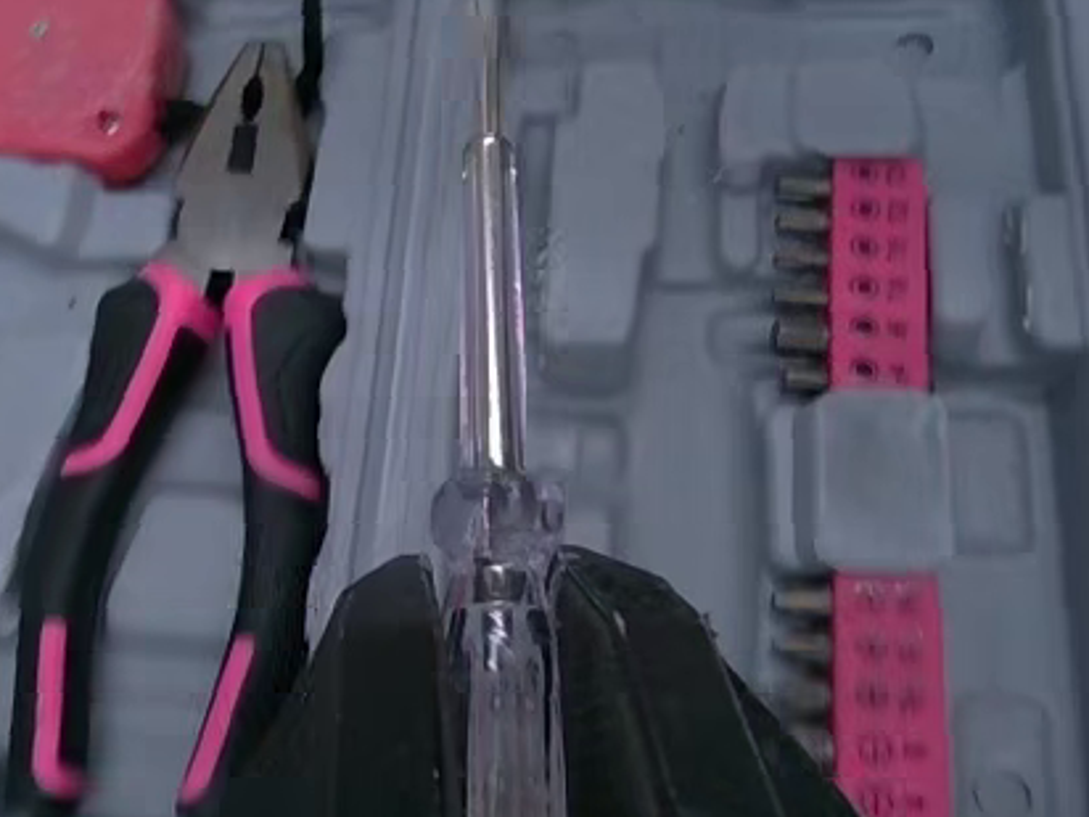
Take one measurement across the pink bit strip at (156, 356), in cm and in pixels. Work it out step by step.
True size: about 3.6 cm
Edge pixels: (113, 461), (187, 283)
Apparent size = sqrt((187 - 113)^2 + (461 - 283)^2) = 193 px
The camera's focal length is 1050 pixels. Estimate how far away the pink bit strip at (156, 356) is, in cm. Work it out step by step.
Depth = focal length * true size / apparent size = 1050 * 3.6 / 193 = 19.6 cm
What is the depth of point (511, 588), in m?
0.095
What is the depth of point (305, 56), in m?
0.210
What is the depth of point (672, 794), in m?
0.062
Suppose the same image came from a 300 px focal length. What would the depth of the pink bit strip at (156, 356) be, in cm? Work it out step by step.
Depth = focal length * true size / apparent size = 300 * 3.6 / 193 = 5.6 cm
